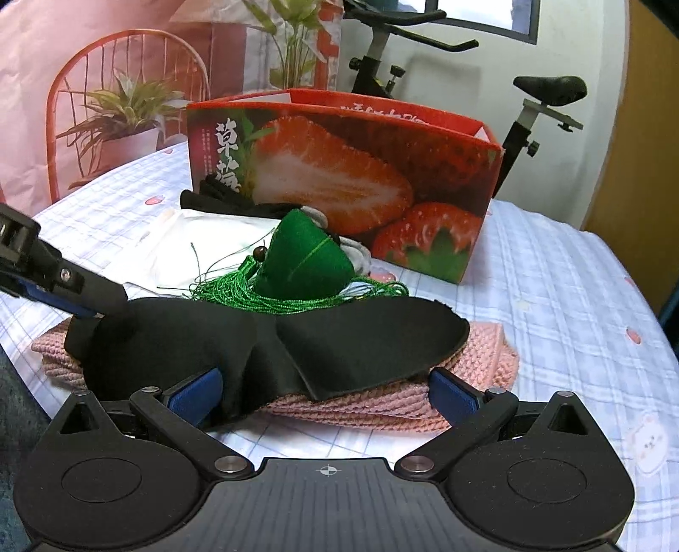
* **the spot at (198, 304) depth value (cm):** 17.1
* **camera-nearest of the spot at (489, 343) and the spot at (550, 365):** spot at (489, 343)
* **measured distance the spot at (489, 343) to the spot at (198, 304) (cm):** 16.6
